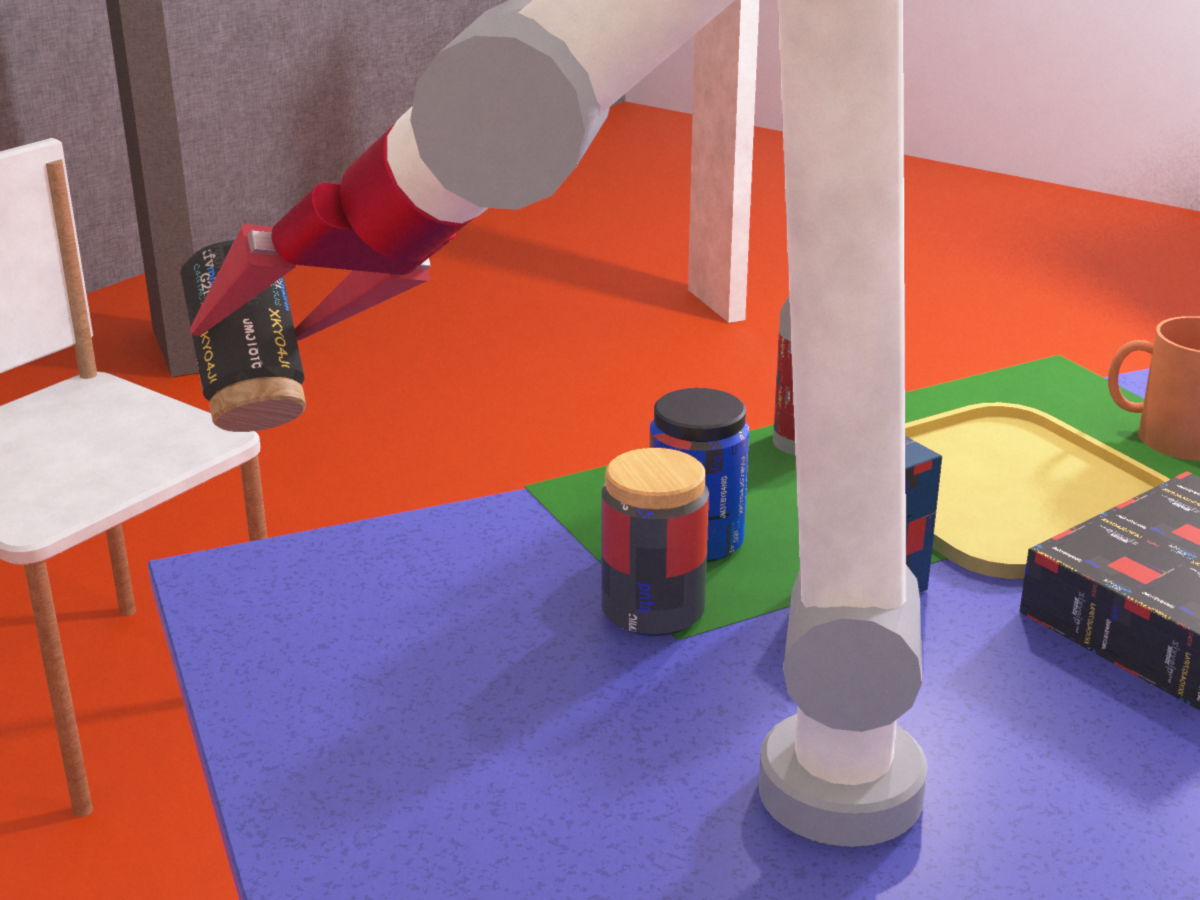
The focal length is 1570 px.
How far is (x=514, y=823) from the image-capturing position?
103.3 cm

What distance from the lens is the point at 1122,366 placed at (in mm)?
3710

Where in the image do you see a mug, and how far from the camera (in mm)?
(1167, 388), 1475 mm

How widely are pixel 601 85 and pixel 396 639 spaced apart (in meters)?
0.59

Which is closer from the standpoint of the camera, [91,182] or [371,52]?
[91,182]

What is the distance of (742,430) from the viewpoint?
50.82 inches

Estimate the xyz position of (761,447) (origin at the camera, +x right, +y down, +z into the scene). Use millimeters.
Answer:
(156, -2, 1512)

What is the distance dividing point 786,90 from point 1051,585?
0.55 m

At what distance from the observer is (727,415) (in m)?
1.28

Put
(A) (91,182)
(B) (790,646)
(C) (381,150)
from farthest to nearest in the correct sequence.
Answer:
(A) (91,182) → (B) (790,646) → (C) (381,150)

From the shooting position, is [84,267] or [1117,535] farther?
[84,267]

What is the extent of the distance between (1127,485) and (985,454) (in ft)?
0.43

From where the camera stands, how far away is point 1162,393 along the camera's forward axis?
1.48 meters

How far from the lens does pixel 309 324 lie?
0.98 meters

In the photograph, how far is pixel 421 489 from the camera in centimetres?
317.7

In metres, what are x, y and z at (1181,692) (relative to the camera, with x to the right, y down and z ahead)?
(0.426, 0.177, 1.149)

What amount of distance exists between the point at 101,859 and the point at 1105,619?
5.118 ft

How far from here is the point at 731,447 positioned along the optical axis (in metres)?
1.27
